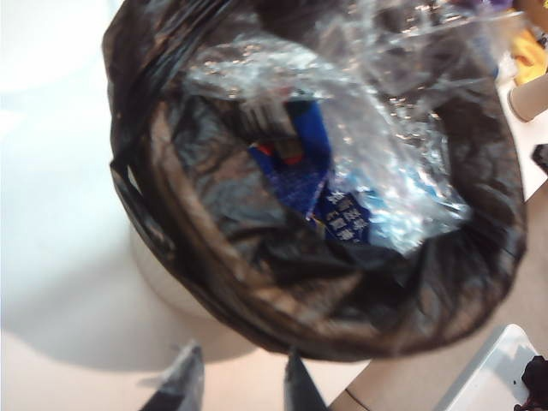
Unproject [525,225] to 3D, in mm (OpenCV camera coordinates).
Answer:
(152, 12, 243)

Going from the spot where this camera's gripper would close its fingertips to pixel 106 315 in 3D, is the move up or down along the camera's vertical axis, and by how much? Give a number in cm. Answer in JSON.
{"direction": "down", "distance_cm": 6.2}

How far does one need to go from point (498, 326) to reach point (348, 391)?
29.5 centimetres

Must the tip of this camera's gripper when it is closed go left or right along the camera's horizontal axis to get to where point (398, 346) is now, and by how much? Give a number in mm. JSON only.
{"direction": "right", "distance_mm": 61}

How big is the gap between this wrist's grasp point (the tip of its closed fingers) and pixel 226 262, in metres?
0.06

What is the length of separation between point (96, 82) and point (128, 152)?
1.072ft

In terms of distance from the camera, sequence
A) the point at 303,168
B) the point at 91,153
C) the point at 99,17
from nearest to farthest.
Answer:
the point at 303,168 → the point at 91,153 → the point at 99,17

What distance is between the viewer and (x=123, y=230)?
385 mm

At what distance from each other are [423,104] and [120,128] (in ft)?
0.64

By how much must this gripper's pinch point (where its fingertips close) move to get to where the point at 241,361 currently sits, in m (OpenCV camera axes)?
(-0.031, 0.122, 0.306)

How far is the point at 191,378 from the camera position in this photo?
0.08 metres

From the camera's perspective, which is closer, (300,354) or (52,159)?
(300,354)

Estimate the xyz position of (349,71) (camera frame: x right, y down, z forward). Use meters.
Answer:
(0.035, -0.069, 0.198)

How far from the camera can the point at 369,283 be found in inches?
7.05

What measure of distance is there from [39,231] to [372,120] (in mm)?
313

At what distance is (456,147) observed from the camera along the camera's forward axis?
10.45 inches

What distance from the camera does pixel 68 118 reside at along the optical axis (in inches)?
15.52

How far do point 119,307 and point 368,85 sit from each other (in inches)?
11.72

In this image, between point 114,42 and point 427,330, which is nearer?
point 114,42

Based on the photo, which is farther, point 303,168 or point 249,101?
point 303,168

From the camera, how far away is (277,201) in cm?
16.3

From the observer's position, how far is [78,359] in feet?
1.11

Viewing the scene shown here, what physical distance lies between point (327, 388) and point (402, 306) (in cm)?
29.3

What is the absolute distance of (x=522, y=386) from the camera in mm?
564

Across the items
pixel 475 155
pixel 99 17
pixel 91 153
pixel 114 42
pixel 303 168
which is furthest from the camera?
pixel 99 17

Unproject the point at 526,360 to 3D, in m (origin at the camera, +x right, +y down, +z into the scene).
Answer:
(0.372, 0.233, 0.591)

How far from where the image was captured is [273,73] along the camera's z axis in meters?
0.17
